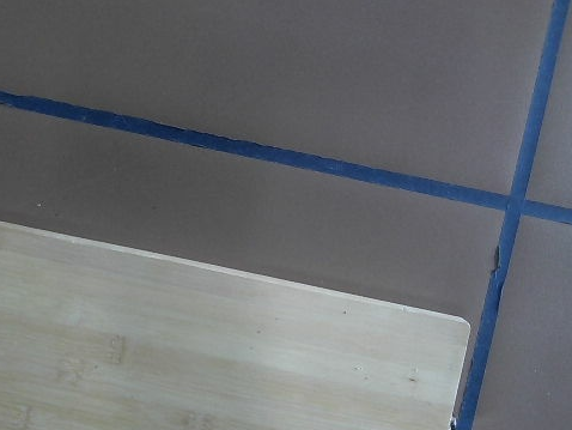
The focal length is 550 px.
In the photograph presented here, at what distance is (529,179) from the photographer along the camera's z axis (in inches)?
14.39

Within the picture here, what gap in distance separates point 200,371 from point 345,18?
0.816 feet

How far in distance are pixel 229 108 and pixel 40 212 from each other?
0.143 meters

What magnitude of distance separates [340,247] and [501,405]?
0.502 feet

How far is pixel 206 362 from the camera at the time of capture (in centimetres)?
35.8

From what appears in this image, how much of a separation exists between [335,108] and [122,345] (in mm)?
207

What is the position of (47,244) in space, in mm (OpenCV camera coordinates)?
(-152, 19, 357)

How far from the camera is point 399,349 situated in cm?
35.7

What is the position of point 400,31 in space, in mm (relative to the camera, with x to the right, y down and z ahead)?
(75, -121, 362)

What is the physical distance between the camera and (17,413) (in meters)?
0.359

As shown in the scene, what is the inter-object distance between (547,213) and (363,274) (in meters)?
0.130

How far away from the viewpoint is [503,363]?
0.371 m

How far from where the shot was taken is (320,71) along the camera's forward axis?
1.194 ft

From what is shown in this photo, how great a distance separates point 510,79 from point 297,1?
0.150 meters

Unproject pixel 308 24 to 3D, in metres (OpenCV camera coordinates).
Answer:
(0.015, -0.125, 0.363)

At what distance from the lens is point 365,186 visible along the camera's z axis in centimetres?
36.7

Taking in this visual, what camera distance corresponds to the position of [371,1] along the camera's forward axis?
36.2cm

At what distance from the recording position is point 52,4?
36.4cm
